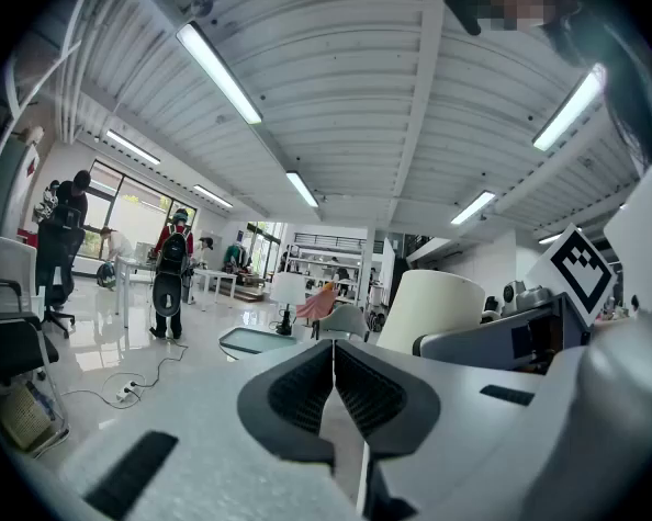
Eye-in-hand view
Prompt: At what distance from the camera does the surface at <464, 190> appear?
Response: 2.30 meters.

Prompt: At what distance from the camera does the surface at <423, 181> appear?
Response: 2.45 meters.

Prompt: At what distance from the camera does the surface at <448, 216> appear?
Response: 3.35 meters.

Prompt: At what distance from the camera does the surface at <357, 269> appear?
Response: 4.28 meters.

Prompt: At what distance from the camera does the surface at <200, 319> appear?
Response: 2.29 meters.

Prompt: At what distance from the camera does the surface at <458, 181> appear?
Response: 2.16 meters.

Prompt: how far away is the surface at <423, 181> from the surface at <352, 136>
Response: 1.47 meters.

Prompt: What's the spatial distance between the surface at <464, 190> and the surface at <448, 216>?
Response: 1.15 meters.

